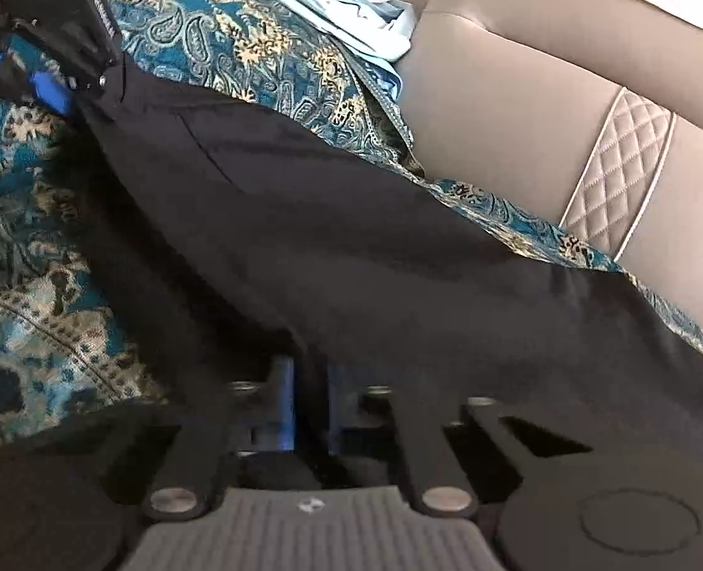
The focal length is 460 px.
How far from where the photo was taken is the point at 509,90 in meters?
0.565

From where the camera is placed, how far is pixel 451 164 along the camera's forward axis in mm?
600

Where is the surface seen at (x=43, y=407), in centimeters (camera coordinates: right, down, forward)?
(-10.5, 4.4, 13.6)

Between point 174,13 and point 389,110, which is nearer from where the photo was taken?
point 174,13

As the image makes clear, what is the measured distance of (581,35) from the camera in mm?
537

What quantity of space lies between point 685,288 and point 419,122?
41.1 centimetres

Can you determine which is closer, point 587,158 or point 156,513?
point 156,513

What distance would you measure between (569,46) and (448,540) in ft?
2.235

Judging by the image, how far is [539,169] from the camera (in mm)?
540

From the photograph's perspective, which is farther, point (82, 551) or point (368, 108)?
point (368, 108)

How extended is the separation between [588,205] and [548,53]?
0.234 metres

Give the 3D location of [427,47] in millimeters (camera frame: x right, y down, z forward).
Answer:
(119, -349, 637)

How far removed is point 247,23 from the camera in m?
0.462

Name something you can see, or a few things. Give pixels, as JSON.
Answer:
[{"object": "black pants", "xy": [379, 240]}]

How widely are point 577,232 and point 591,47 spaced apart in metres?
0.267

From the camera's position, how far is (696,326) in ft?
1.465

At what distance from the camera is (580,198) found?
51.6cm

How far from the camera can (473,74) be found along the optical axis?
1.944 ft
